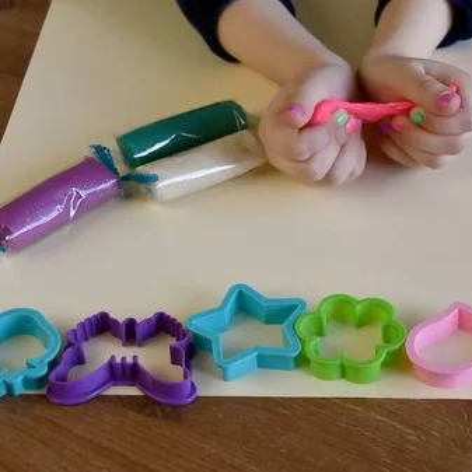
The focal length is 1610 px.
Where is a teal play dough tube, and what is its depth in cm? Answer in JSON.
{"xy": [181, 132], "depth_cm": 102.1}
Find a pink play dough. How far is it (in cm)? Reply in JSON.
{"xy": [360, 109], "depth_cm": 98.6}
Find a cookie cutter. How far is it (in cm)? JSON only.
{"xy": [123, 364], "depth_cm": 88.7}
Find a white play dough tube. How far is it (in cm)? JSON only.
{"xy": [198, 168], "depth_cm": 100.0}
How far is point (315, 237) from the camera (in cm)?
97.7
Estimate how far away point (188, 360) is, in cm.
89.9
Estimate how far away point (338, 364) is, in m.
0.888
